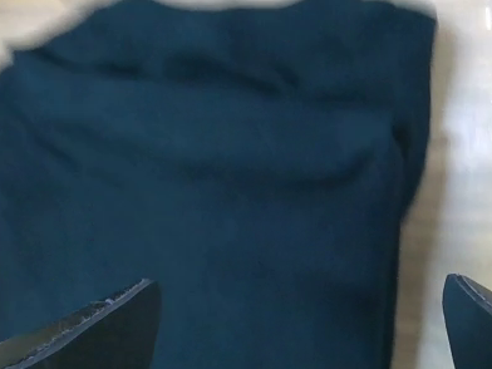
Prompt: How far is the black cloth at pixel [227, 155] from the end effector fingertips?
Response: My estimate: 11.6 cm.

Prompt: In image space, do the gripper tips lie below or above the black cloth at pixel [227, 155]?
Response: The gripper tips appear below the black cloth at pixel [227, 155] in the frame.

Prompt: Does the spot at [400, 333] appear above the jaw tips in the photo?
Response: No.

